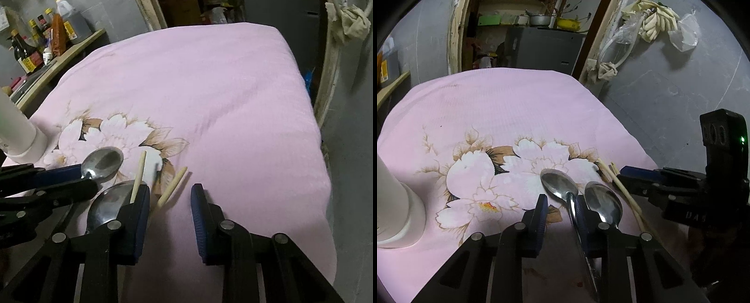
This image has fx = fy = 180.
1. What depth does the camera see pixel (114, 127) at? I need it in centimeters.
About 18.8 centimetres.
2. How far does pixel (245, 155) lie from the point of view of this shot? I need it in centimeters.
About 13.7 centimetres.
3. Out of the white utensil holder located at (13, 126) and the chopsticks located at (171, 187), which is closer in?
The chopsticks.
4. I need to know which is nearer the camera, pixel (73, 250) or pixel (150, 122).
Pixel (73, 250).
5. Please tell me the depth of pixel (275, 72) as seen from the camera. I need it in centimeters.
About 18.6 centimetres.
